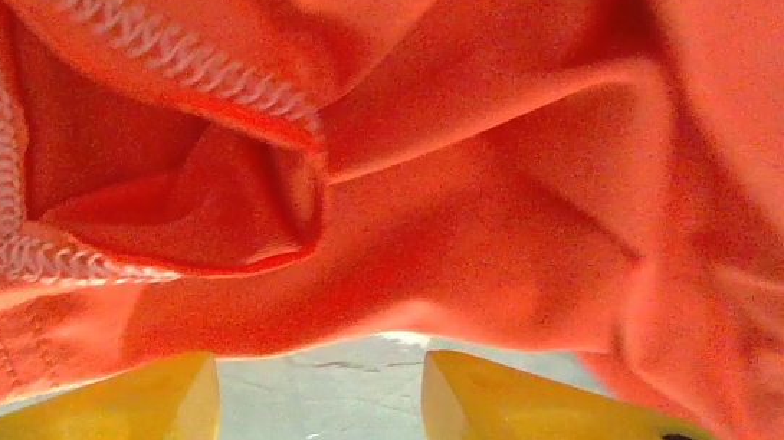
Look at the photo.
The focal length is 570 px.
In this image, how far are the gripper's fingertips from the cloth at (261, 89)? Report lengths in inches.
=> 1.9 in, roughly.
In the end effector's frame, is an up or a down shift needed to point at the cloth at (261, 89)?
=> Go up.
